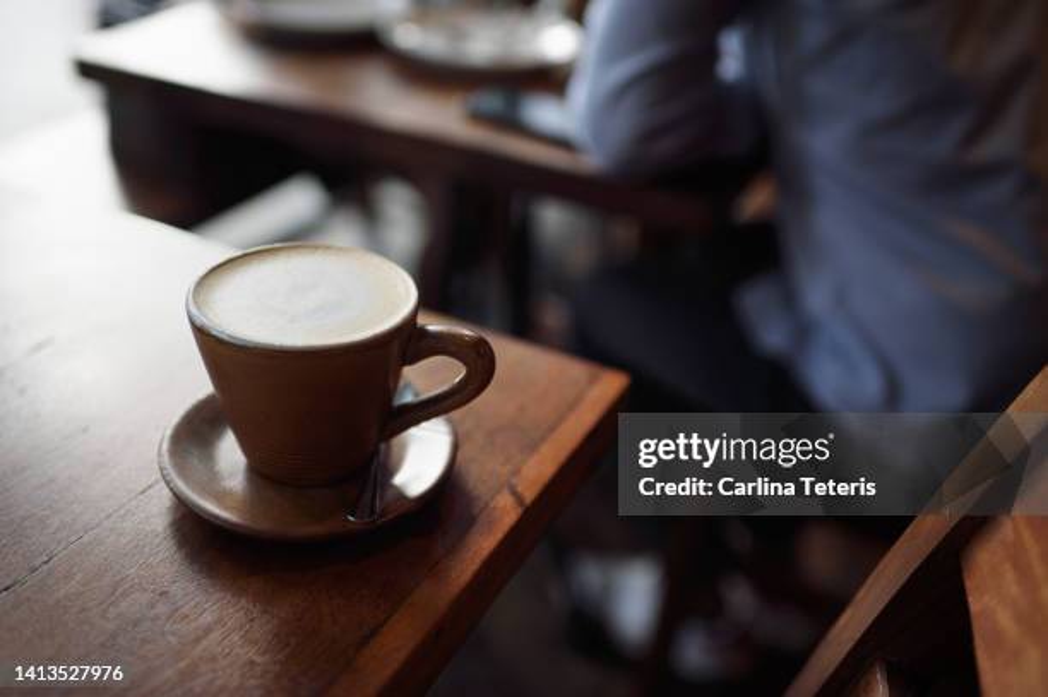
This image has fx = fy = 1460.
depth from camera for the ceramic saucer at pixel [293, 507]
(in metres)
About 0.595 m
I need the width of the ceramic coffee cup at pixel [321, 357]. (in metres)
About 0.097 m
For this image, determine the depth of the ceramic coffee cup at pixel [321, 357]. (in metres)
About 0.566 m
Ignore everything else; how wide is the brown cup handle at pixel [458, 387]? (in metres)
About 0.036 m
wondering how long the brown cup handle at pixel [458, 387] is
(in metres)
About 0.059 m
